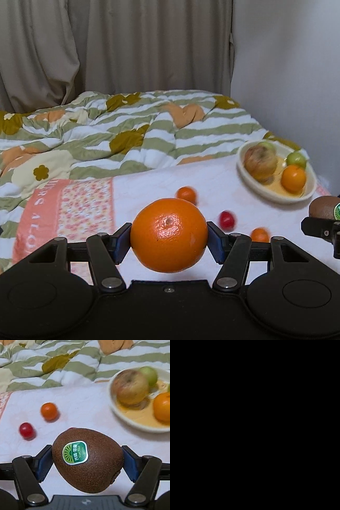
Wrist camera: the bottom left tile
Input: To pick up the small tangerine at x=49, y=411, how wide is it across?
Output: 35 mm
Input: Of the brown kiwi at x=88, y=459 and the red tomato at x=26, y=429, which lies nearer to the camera?
Output: the brown kiwi
Input: Measure the orange at x=166, y=406 to the apple at x=129, y=389, straight line.
Output: 78 mm
